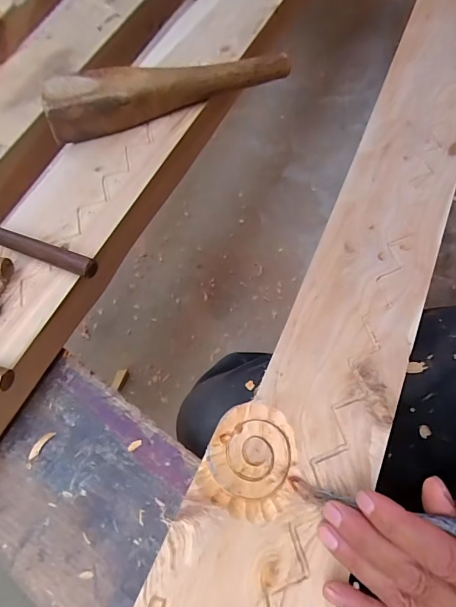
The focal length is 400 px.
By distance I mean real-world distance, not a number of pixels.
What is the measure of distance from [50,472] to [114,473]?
0.055 m

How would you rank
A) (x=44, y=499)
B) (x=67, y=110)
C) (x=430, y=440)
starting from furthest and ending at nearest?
(x=67, y=110) > (x=430, y=440) > (x=44, y=499)

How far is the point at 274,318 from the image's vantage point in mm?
1020

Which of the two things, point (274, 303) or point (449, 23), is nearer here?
point (449, 23)

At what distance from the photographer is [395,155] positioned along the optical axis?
1.453 feet

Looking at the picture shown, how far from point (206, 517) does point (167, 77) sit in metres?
0.437

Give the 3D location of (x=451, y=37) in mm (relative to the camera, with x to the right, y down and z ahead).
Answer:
(315, -375, 569)

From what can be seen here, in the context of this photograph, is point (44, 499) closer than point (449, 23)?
Yes

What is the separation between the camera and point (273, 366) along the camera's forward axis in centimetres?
32.3

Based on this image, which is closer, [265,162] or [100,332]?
[100,332]

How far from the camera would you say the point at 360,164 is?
0.437 m

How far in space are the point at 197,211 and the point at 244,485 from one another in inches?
38.45

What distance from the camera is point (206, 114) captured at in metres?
0.488

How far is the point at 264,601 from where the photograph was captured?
25.0cm

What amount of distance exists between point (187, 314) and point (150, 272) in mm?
167

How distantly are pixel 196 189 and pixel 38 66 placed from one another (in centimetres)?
69.4

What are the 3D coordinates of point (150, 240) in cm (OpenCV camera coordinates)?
(-21.3, -17.5, 111.1)

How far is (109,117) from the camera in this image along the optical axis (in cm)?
42.7

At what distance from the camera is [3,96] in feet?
1.600

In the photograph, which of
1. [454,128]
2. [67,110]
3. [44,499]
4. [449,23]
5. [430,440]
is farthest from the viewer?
[449,23]

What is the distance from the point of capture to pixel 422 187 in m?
0.423

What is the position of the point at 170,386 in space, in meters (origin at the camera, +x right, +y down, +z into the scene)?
(-0.132, 0.190, 0.925)

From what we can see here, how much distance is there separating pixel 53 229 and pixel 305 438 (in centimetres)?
29.8
